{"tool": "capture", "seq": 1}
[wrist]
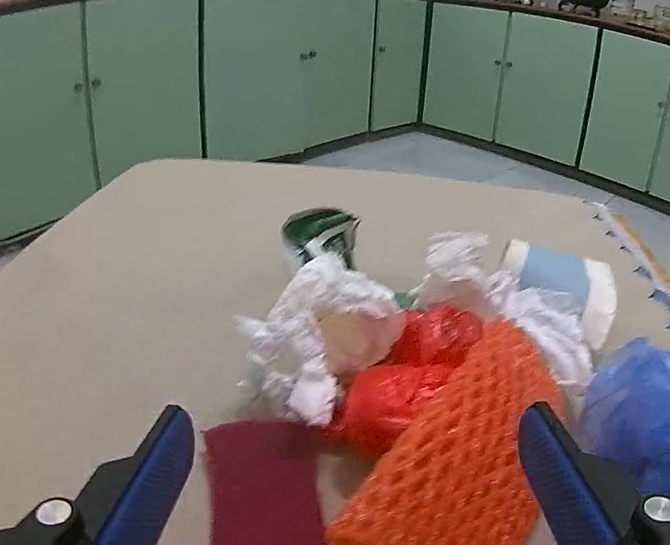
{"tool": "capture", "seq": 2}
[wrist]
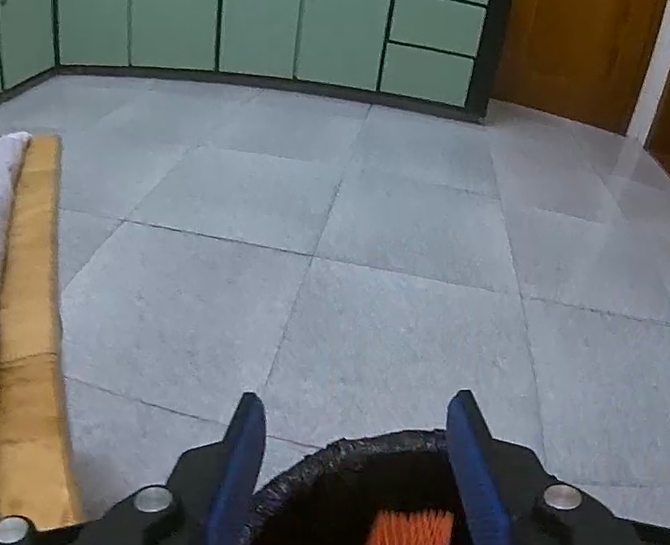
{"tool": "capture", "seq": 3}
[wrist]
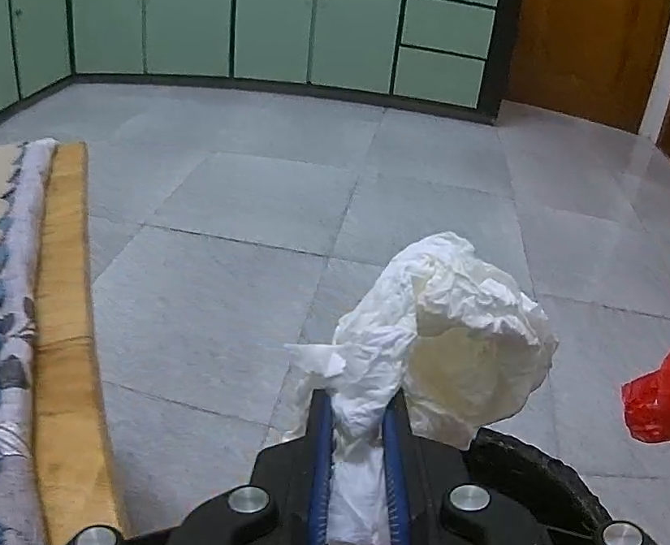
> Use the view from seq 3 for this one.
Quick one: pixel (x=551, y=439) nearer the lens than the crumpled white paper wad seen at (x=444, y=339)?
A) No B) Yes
A
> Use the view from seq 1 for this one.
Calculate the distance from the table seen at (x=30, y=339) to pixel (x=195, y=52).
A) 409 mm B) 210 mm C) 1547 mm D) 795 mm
C
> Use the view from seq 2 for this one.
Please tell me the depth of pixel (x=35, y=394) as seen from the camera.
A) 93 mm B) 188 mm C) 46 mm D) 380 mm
B
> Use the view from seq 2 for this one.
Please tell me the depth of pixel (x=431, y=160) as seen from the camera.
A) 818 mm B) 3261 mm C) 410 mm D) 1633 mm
D
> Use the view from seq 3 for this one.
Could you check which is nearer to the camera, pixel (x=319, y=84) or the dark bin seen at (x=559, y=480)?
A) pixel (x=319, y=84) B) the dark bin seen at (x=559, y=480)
B
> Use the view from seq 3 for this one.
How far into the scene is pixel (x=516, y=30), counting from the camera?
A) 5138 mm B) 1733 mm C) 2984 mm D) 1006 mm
B
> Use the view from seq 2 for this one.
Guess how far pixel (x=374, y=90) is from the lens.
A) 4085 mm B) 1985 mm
B
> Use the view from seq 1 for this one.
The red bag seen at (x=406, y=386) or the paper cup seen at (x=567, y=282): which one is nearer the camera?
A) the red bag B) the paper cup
A
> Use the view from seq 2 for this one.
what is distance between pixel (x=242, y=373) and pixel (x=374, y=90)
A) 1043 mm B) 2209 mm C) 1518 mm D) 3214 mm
C
